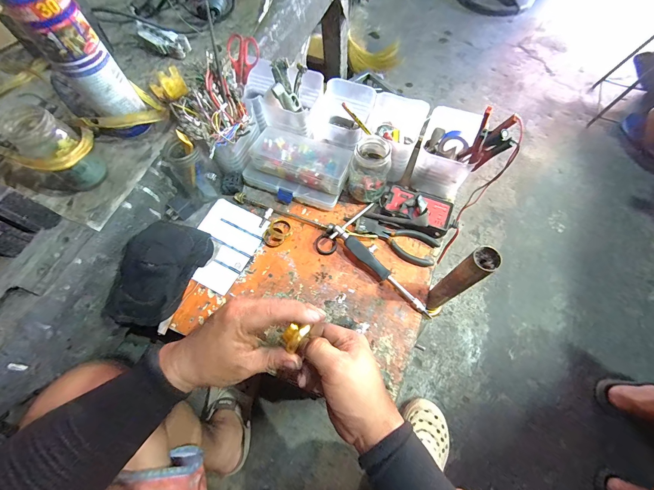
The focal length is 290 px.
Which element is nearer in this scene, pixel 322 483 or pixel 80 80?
pixel 80 80

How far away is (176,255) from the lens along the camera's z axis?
1.416 ft

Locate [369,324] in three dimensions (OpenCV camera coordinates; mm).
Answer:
(61, 116, 423)

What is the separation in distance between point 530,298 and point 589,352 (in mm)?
212

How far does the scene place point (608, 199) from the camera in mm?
1068

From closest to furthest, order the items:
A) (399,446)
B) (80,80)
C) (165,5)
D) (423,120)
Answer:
(399,446) → (80,80) → (423,120) → (165,5)

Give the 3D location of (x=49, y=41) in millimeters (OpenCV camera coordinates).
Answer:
(-318, -234, 333)

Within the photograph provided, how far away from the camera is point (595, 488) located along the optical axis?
727 millimetres

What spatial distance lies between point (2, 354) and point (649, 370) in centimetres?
139.8

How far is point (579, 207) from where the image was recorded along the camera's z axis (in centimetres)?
105.4

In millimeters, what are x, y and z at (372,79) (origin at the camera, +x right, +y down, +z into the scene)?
(161, -590, 1037)

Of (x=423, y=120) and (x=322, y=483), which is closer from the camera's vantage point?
(x=423, y=120)

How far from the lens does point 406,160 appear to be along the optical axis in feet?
1.555

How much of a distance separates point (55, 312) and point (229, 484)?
25.53 inches

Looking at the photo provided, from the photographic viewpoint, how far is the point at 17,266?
1.179ft

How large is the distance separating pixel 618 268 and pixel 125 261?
138.4cm

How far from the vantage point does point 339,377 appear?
28.3cm

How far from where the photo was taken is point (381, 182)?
458 mm

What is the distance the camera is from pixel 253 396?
0.783 m

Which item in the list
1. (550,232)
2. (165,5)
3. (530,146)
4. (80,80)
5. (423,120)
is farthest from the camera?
(530,146)

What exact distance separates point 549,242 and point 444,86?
812 mm

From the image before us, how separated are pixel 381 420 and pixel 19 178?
62.0cm

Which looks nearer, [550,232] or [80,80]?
[80,80]
